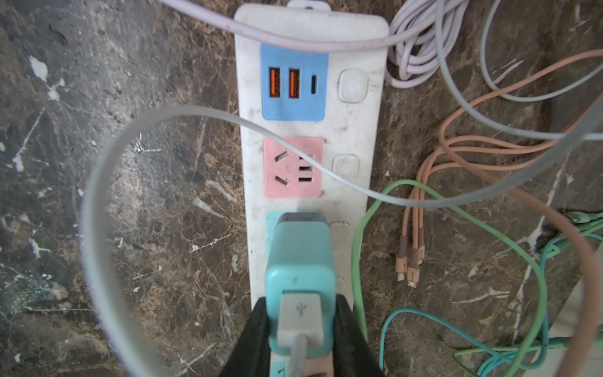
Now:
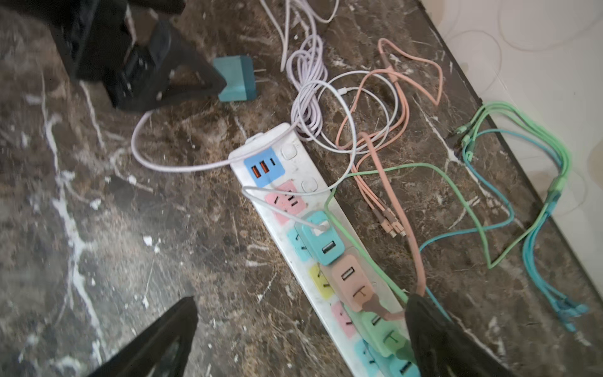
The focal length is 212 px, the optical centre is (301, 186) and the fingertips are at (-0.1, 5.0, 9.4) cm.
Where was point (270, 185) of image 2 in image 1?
[284, 125]
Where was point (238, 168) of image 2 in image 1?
[244, 52]
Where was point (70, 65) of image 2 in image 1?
out of view
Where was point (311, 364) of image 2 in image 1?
[221, 333]
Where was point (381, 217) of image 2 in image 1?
[404, 252]
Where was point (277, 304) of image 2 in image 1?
[213, 267]
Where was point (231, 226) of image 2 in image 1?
[196, 138]
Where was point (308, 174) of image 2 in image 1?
[357, 149]
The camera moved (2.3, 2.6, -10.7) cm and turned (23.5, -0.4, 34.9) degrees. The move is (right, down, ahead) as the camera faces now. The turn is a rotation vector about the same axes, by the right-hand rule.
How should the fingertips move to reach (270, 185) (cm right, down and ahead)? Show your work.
In image 1: (284, 125)
Lens distortion: small
Without the rotation = (284, 125) rotated by (-23.5, 0.4, -34.9) degrees = (280, 228)
Disparity in y = 228 - 185 = 43 px
Pixels from centre = 228 - 186 = 42 px
Depth = (focal length * move down - pixels from centre * move ahead) / disparity = (212 * 2.6 - 42 * (-10.7)) / 43 = (551.2 - (-449.4)) / 43 = 1000.6 / 43 = 23.3 cm
Right of the camera = (x - centre x) * depth / focal length = (270 - 301) * 23.3 / 212 = -3.4 cm
Down from the camera = (y - centre y) * depth / focal length = (185 - 186) * 23.3 / 212 = -0.1 cm
From the fingertips = (right, down, depth) - fingertips = (-3.4, -0.1, 23.3) - (-0.1, 5.0, 9.4) = (-3.3, -5.1, 13.9) cm
Between the fingers? no
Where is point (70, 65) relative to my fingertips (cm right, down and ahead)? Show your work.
In image 1: out of view, so can't triangulate
Depth ≈ 13.6 cm
Right of the camera ≈ -14.9 cm
Down from the camera ≈ -7.3 cm
From the fingertips = (right, down, depth) - fingertips = (-14.9, -7.3, 13.6) - (-0.1, 5.0, 9.4) = (-14.8, -12.3, 4.2) cm
Between the fingers? no
